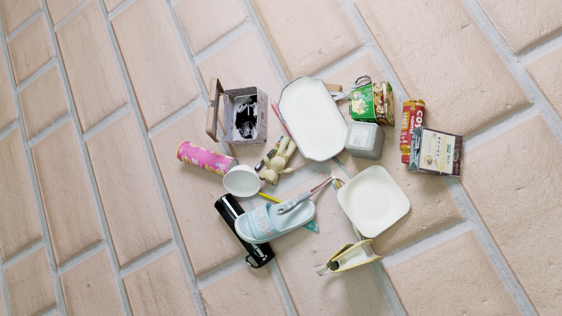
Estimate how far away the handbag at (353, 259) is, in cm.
106.7
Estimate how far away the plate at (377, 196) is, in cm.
110.8
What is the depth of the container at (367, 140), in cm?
112.0
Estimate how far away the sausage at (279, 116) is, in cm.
128.2
